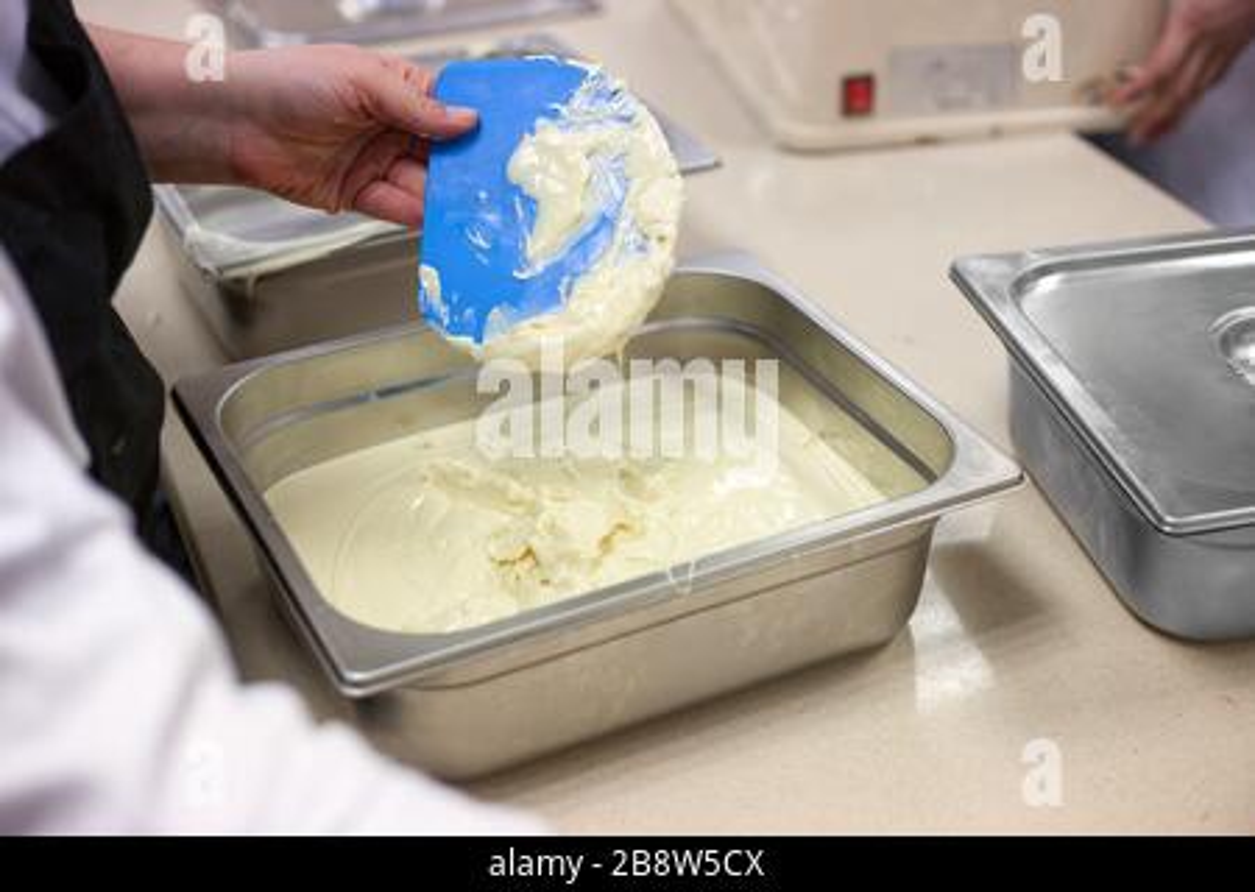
### real length of the gastronorm container at (637, 617)? [m] Roughly is fine. Reply in plain English.
The maximum extent of the gastronorm container at (637, 617) is roughly 0.31 metres.

### what's the real distance the blue plastic scraper at (497, 207) to the gastronorm container at (637, 617)
[m] Roughly is fine. Reply in plain English.
The real-world distance between the blue plastic scraper at (497, 207) and the gastronorm container at (637, 617) is approximately 0.22 metres.

### nearer the camera? the gastronorm container at (637, 617) or the blue plastic scraper at (497, 207)
Reply in plain English.
Comparing the gastronorm container at (637, 617) with the blue plastic scraper at (497, 207), the nearer to the camera is the gastronorm container.

